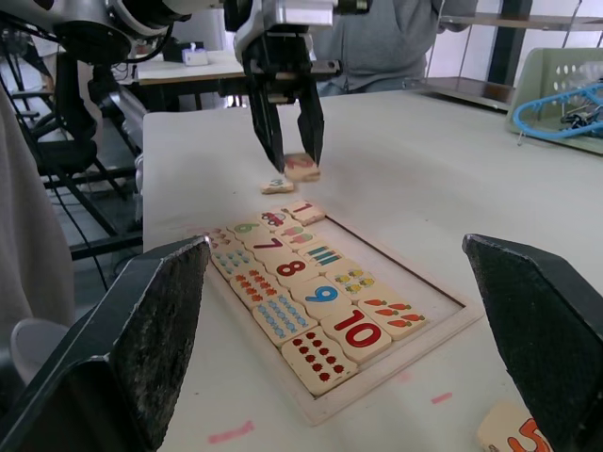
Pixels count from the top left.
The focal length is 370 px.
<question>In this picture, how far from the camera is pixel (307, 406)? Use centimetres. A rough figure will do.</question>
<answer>17cm</answer>
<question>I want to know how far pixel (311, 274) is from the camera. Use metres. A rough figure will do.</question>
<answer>0.26m</answer>
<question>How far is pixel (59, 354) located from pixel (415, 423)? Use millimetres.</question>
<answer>156mm</answer>
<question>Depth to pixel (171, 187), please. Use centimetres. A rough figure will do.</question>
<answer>42cm</answer>
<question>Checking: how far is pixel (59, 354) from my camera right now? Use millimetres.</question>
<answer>56mm</answer>
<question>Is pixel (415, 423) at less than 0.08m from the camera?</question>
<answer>no</answer>
